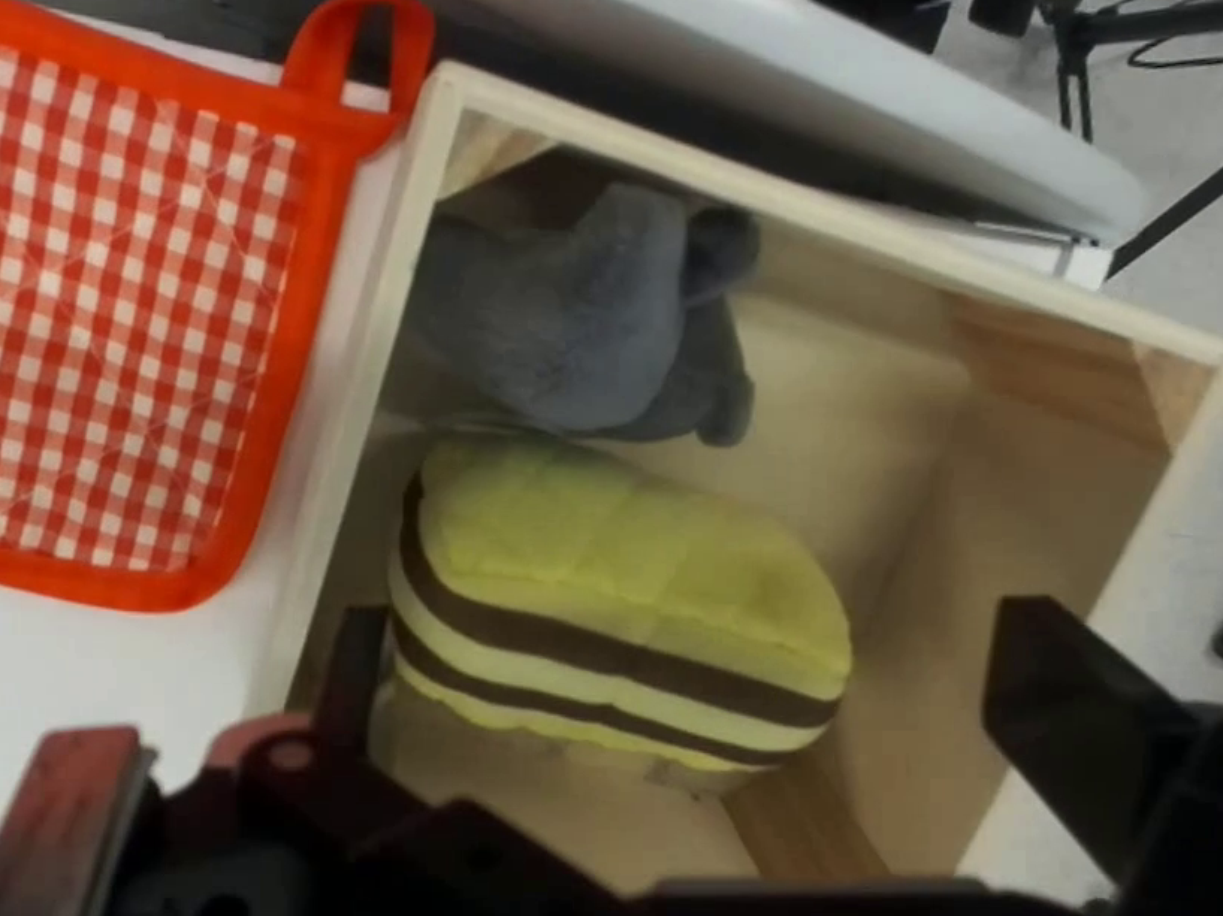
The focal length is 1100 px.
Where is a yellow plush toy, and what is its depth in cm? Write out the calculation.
Location: (615, 607)
Edges: (394, 557), (849, 652)
Span in the image = sqrt((849 - 394)^2 + (652 - 557)^2) = 465 px
True span: about 8.2 cm
Distance = focal length * true span / span in the image = 1100 * 8.2 / 465 = 19.4 cm
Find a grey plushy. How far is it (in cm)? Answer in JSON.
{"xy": [576, 320], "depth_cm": 16.5}
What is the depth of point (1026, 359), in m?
0.207
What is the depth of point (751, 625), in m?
0.188
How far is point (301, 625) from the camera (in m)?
0.170
